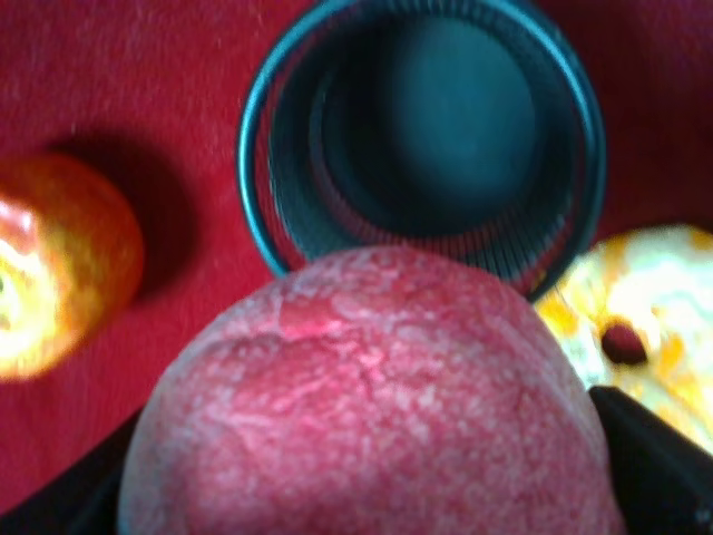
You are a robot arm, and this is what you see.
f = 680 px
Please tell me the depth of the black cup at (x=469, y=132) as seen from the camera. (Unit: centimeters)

24.8 cm

